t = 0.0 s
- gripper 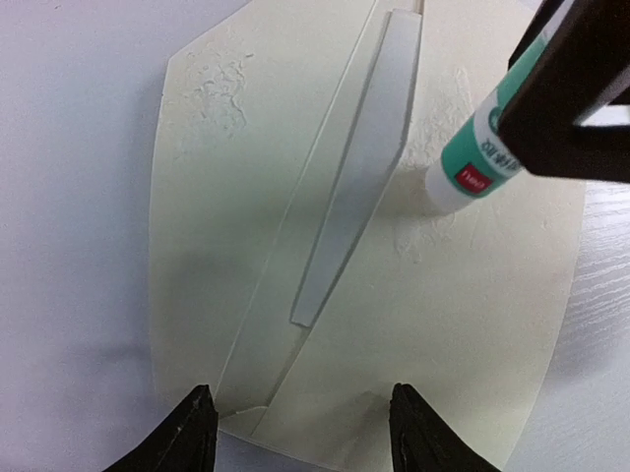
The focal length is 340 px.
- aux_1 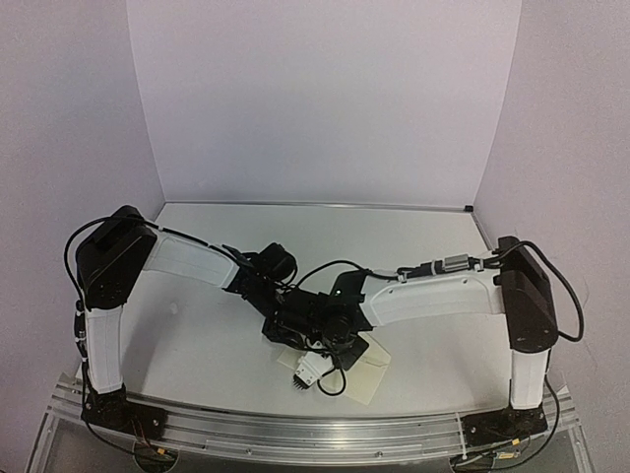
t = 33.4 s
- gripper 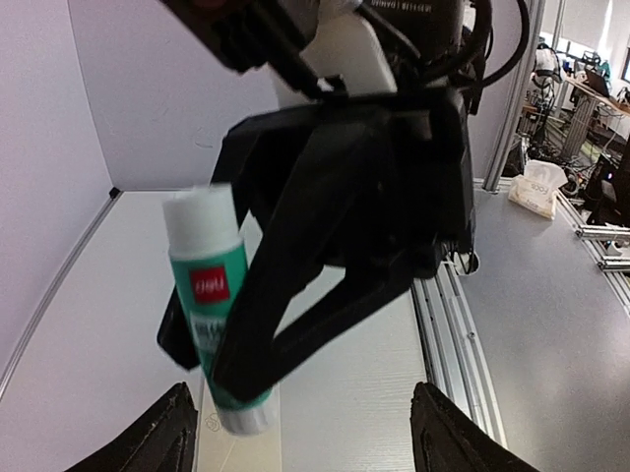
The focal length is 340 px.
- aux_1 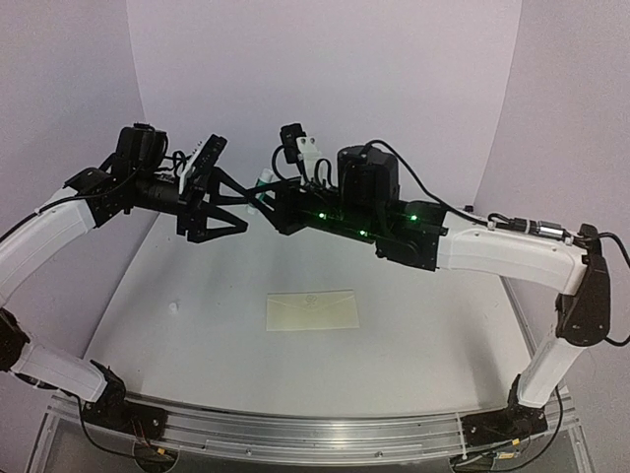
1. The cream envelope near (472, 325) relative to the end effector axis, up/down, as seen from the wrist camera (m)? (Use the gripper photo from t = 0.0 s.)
Up: 0.02 m.
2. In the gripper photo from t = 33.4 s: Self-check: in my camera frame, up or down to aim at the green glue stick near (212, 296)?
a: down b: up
b
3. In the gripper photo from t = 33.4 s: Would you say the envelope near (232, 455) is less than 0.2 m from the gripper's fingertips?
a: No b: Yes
a
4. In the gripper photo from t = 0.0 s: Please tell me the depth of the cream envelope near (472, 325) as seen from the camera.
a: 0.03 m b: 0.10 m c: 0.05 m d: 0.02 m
b
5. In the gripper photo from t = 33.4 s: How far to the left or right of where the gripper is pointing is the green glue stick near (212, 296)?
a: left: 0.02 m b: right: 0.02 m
a
